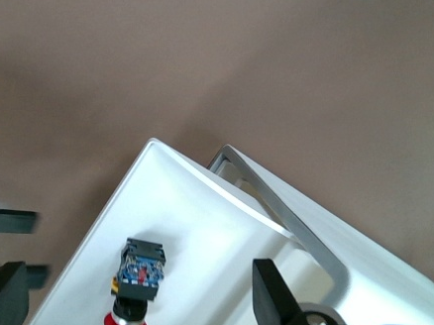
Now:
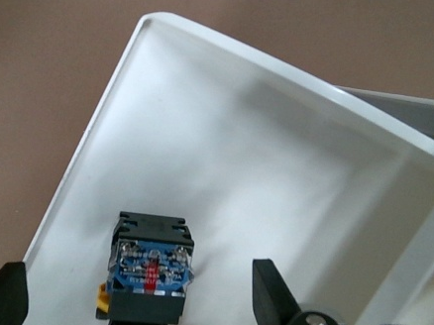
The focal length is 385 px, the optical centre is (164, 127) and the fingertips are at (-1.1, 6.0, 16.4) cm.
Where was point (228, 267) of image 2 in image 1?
[184, 269]
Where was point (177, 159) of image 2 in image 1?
[161, 212]
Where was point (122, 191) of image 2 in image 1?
[129, 226]
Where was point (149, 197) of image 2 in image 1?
[144, 228]
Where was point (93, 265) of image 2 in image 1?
[109, 261]
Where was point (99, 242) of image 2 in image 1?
[114, 252]
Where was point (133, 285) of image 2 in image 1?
[132, 279]
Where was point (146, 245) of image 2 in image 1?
[141, 259]
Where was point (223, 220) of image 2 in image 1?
[183, 246]
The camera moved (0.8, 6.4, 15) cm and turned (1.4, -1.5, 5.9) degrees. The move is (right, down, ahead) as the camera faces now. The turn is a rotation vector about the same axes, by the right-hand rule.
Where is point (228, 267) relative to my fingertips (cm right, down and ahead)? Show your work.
In image 1: (184, 269)
Lens distortion: small
Corrected for the turn = (184, 269) rotated by (-1.4, 1.5, -5.9) degrees = (209, 277)
Shift in x = 209 - 228 = -19 px
Pixels from centre = 209 - 164 = 45 px
Depth = (focal length * move right - pixels from centre * move ahead) / shift = (385 * 0.8 - 45 * 15) / (-19) = (308 - 675) / (-19) = -367 / (-19) = 19.3 cm
Right of the camera = (x - centre x) * depth / focal length = (228 - 164) * 19.3 / 385 = 3.2 cm
Down from the camera = (y - centre y) * depth / focal length = (267 - 127) * 19.3 / 385 = 7.0 cm
Offset = (right, down, depth) - fingertips = (3.2, 7.0, 19.3) - (-1.1, 6.0, 16.4) = (4.3, 1.0, 2.9) cm
Between the fingers? no
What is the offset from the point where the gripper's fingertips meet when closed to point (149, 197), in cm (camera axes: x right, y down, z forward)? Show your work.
In image 1: (144, 228)
Lens distortion: small
Corrected for the turn = (144, 228) rotated by (-1.4, 1.5, -5.9) degrees = (165, 239)
Shift in y = 239 - 197 = 42 px
Pixels from centre = 239 - 127 = 112 px
Depth = (focal length * move down - pixels from centre * move ahead) / shift = (385 * 6.4 - 112 * 15) / 42 = (2464 - 1680) / 42 = 784 / 42 = 18.7 cm
Right of the camera = (x - centre x) * depth / focal length = (149 - 164) * 18.7 / 385 = -0.7 cm
Down from the camera = (y - centre y) * depth / focal length = (197 - 127) * 18.7 / 385 = 3.4 cm
Offset = (right, down, depth) - fingertips = (-0.7, 3.4, 18.7) - (-1.1, 6.0, 16.4) = (0.4, -2.6, 2.3) cm
Between the fingers? no
